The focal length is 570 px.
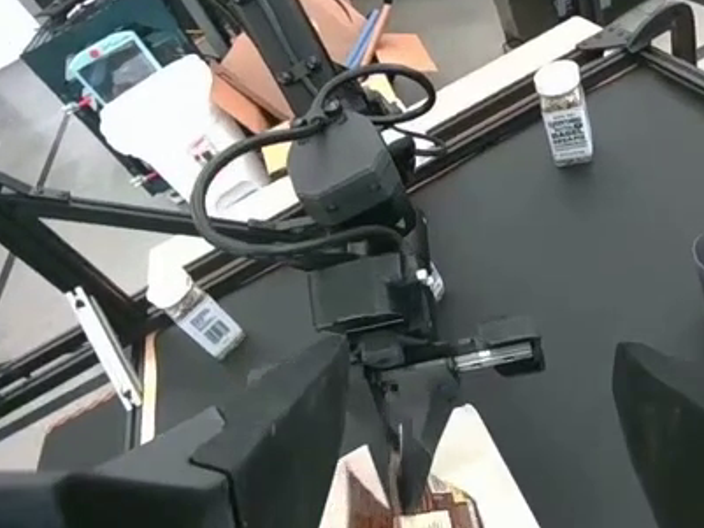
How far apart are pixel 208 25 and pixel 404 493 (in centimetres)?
266.3

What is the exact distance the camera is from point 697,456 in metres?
0.072

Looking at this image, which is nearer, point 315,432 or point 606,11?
point 315,432

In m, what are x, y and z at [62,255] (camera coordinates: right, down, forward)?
(-0.317, -0.010, 0.677)

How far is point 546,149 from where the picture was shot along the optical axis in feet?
2.132

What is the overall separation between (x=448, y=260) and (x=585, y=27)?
467 mm

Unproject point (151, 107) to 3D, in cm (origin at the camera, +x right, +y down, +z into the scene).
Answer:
(-79.3, -62.9, 240.6)

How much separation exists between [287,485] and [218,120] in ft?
8.159

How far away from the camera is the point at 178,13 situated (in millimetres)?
2634

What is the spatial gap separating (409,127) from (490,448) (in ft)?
1.762

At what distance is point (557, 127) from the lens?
579 mm

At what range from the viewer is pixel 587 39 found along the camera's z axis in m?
0.734

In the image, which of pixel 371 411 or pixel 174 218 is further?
pixel 174 218

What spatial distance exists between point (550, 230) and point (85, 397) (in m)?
2.119

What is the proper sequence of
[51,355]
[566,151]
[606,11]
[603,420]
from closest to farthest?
[603,420] → [566,151] → [51,355] → [606,11]

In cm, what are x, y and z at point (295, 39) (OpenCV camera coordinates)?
(-3.8, -15.8, 40.7)

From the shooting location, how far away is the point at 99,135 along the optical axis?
267.2cm

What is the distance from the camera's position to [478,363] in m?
0.331

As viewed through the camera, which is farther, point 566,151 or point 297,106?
point 566,151

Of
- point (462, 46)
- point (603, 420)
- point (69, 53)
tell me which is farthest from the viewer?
point (462, 46)

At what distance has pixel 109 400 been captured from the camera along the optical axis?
7.065 ft

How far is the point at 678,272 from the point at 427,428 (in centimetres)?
29.3

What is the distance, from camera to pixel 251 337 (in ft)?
2.186
